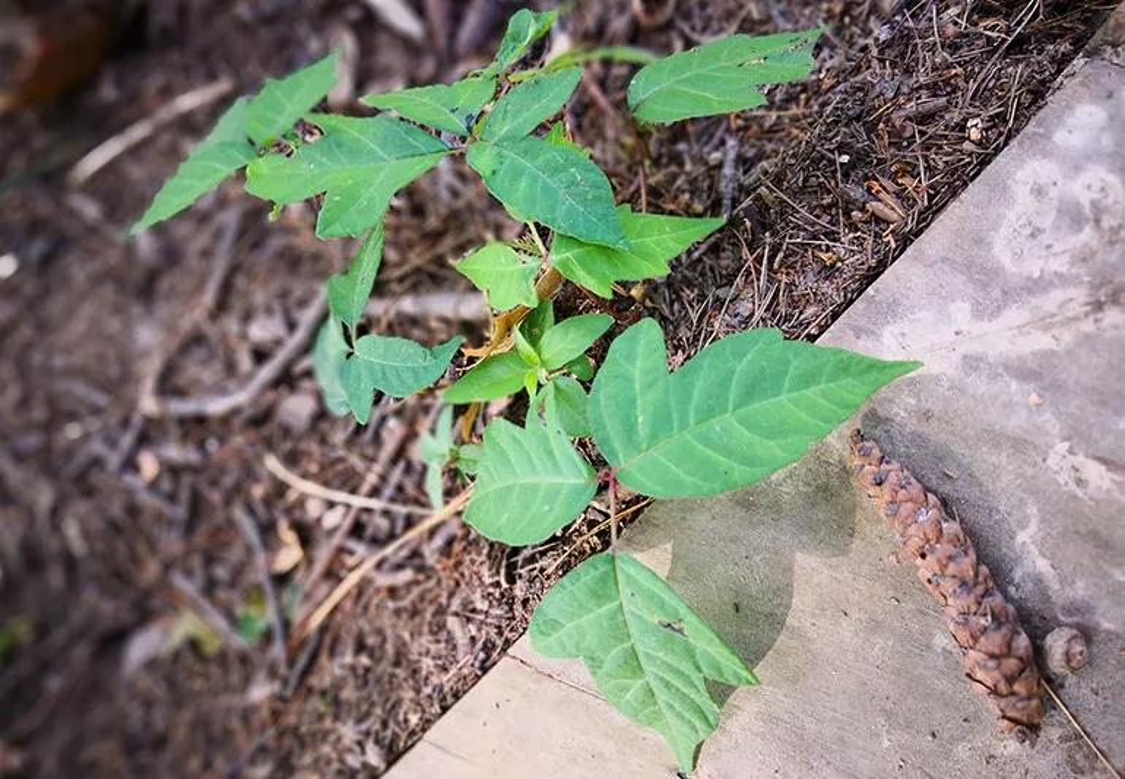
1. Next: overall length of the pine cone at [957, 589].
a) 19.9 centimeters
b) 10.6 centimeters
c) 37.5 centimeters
b
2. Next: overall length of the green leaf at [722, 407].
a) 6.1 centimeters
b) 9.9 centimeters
b
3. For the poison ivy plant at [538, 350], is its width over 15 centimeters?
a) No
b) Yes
b
